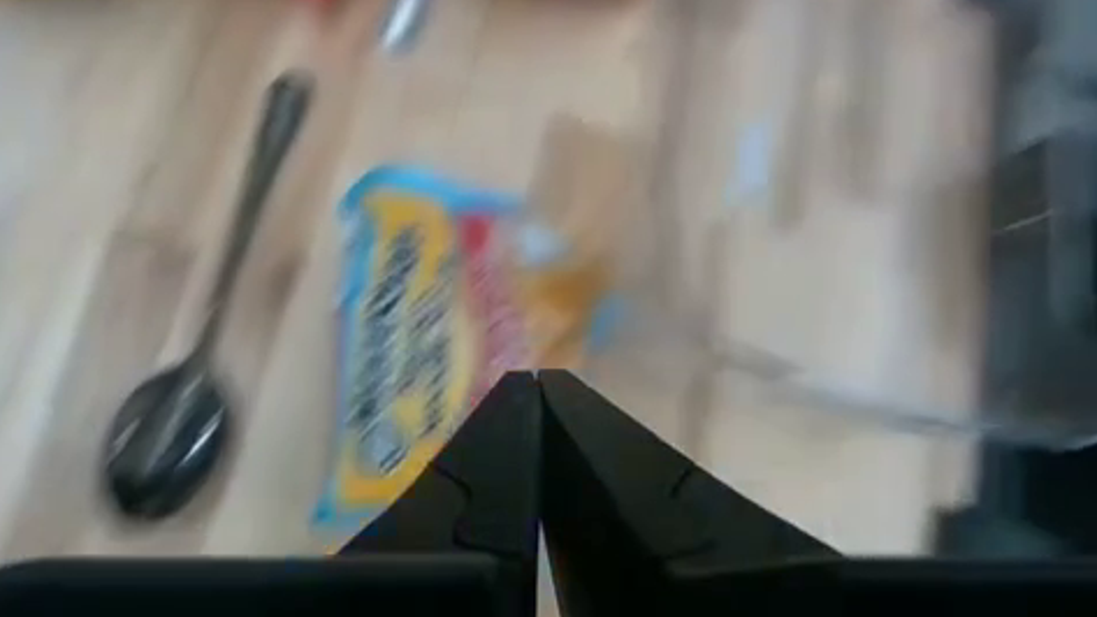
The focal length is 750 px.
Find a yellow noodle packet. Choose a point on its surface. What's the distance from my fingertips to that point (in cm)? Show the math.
Where the fingertips would meet: at (545, 406), depth ≈ 11.0 cm
Yellow noodle packet: at (413, 323), depth ≈ 27.6 cm
Forward = object depth − fingertip depth = 27.6 − 11.0 = 16.6 cm
Right of the fingertips ≈ -3.3 cm
Down from the fingertips ≈ -0.1 cm
Total distance = √(forward² + right² + down²) = √(16.6² + (-3.3)² + (-0.1)²) = 16.9 cm
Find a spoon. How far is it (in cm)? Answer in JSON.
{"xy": [205, 323], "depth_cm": 31.5}
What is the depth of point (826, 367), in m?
0.356
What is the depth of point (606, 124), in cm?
37.3
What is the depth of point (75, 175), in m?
0.324
